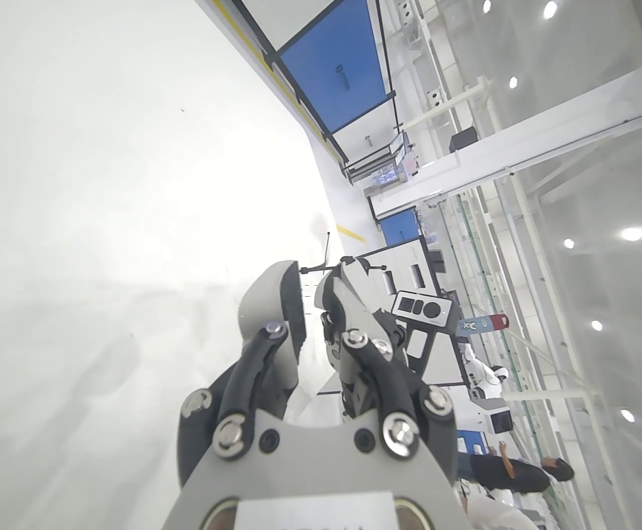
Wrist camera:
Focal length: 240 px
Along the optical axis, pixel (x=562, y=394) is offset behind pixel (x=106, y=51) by 2843 mm.
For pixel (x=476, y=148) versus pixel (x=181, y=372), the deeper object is pixel (x=476, y=148).
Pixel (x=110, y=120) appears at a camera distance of 171 mm.
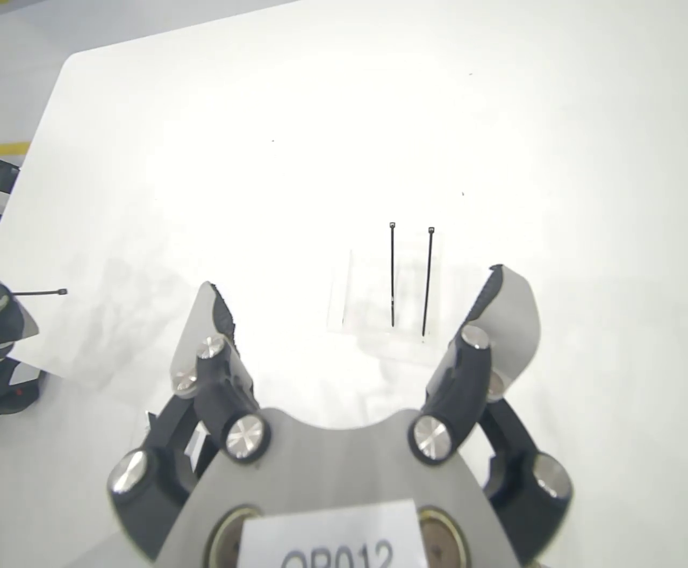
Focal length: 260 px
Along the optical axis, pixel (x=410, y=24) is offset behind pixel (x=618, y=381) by 109 mm.
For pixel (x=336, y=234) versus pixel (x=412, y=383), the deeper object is pixel (x=336, y=234).
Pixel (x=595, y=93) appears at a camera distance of 227 mm.
